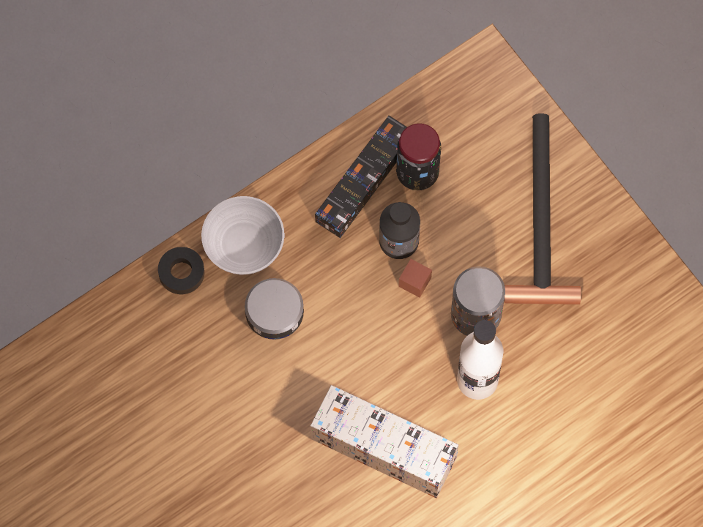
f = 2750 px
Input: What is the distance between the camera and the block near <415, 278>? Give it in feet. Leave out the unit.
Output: 13.1
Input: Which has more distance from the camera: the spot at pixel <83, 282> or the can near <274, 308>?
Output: spot at pixel <83, 282>
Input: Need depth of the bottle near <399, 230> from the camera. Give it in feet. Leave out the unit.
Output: 12.9
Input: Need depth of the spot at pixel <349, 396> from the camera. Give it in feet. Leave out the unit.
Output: 12.8
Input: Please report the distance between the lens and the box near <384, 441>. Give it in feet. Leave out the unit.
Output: 12.7
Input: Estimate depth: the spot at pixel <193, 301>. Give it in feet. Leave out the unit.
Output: 13.2
